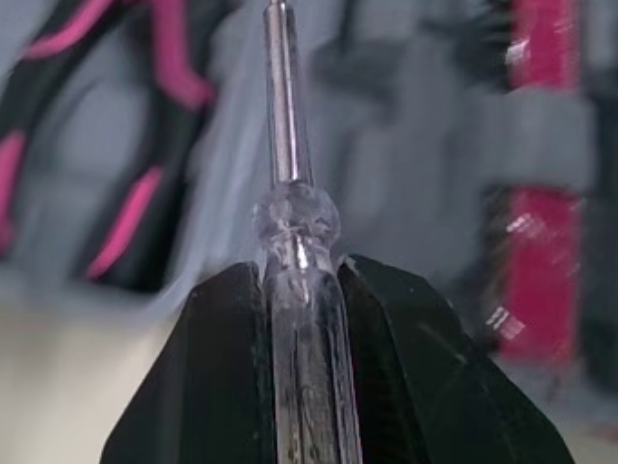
Along the camera's viewing axis, pixel <615, 104> is 20.6 centimeters out.
Between pixel <120, 122> and pixel <218, 385>, the one more in the foreground is pixel <218, 385>.
In camera coordinates, pixel <354, 426> has a depth of 8.0 centimeters.
distance from pixel <564, 254> to pixel <87, 234> is roughly 11.4 centimeters
Pixel <87, 234> lies at roughly 16.2 centimeters from the camera.
